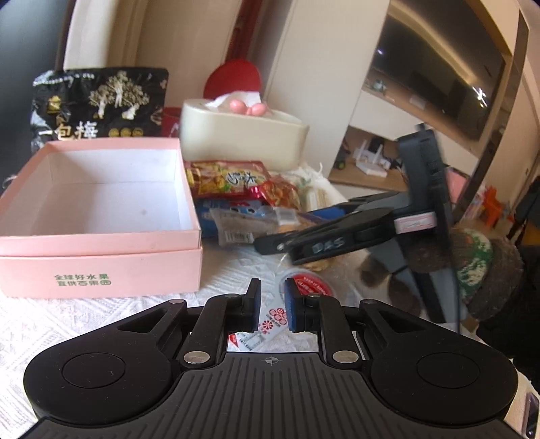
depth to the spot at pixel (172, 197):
0.312 meters.
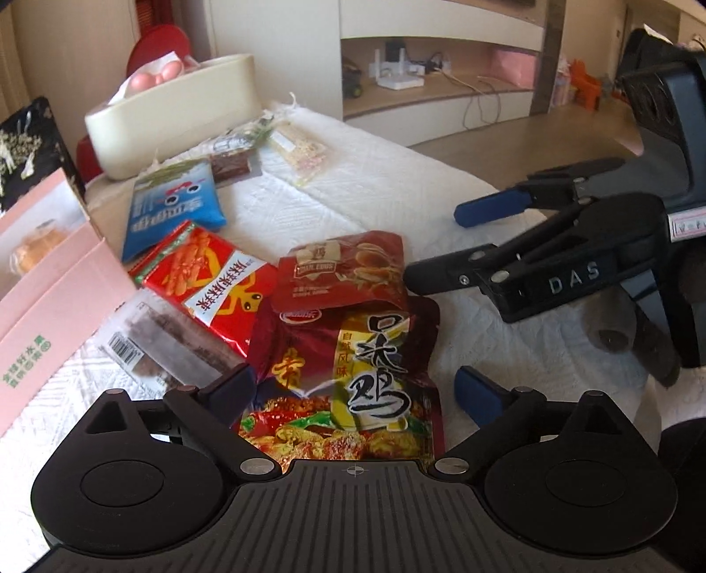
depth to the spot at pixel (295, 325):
0.157 meters.
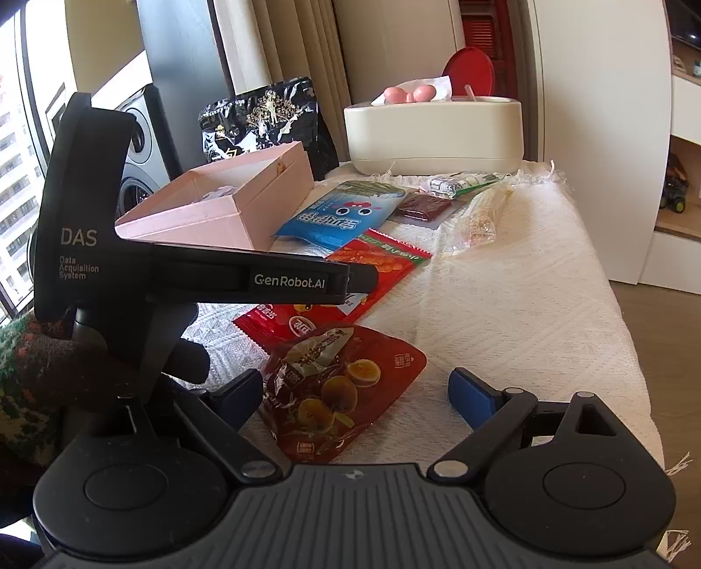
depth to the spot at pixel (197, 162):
0.747 meters.
